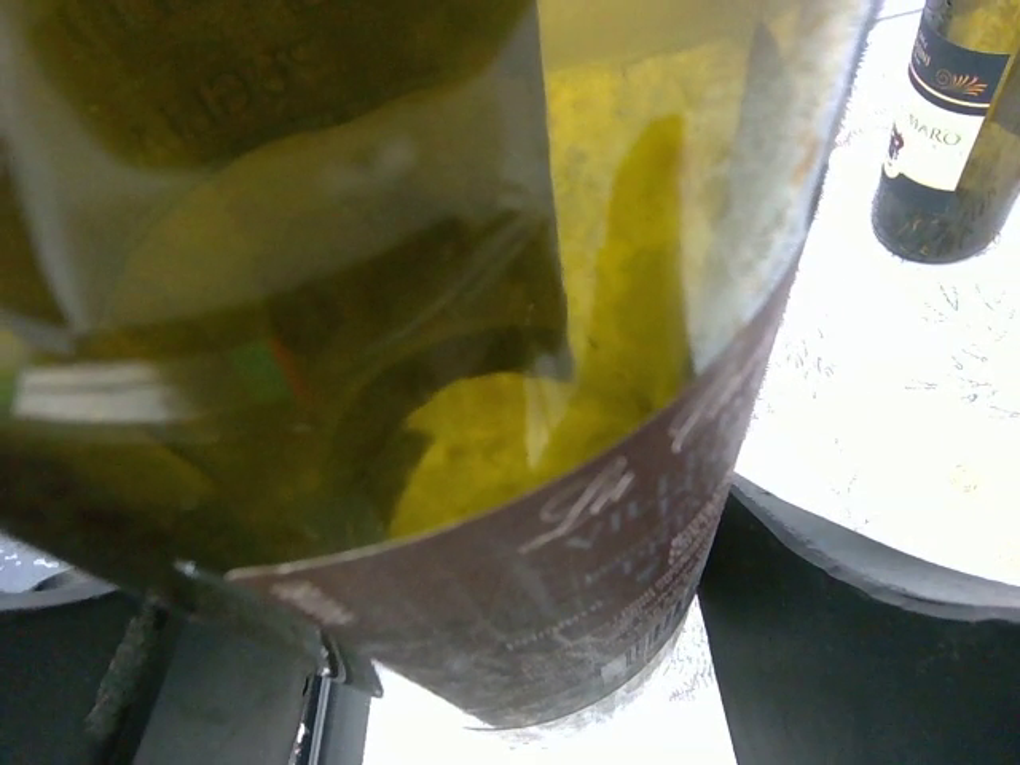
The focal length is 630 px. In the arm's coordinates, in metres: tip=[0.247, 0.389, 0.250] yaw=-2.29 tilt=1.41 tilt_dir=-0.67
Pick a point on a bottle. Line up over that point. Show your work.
Bottle: pixel (950, 171)
Going straight down, the gripper lands at: (627, 634)
Offset right in the image ≈ 0.200 m
Offset up in the image ≈ 0.204 m
Image right, in the arm's axes = (cos(yaw), sin(yaw)) = (cos(-2.29), sin(-2.29)) = (-0.659, -0.752)
Image up, in the arm's axes = (-sin(yaw), cos(yaw)) = (0.752, -0.659)
Move = offset right × image right + offset up × image up = 0.200 × (-0.659, -0.752) + 0.204 × (0.752, -0.659) = (0.022, -0.285) m
New position = tip + move = (0.247, 0.389) + (0.022, -0.285) = (0.269, 0.104) m
Distance to move = √(0.022² + (-0.285)²) = 0.286 m
Lined up before moving (within 0.02 m)? 0.286 ≥ 0.02, so no
